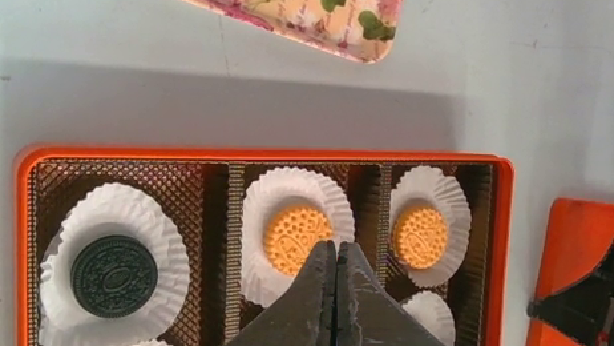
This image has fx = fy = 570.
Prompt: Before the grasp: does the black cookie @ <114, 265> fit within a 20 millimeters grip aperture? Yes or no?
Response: no

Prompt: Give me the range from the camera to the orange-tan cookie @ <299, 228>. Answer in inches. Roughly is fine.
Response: 15 inches

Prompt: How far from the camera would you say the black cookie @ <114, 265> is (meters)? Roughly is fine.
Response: 0.32 meters

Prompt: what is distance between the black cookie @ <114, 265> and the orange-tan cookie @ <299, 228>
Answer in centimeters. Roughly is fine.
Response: 12 centimeters

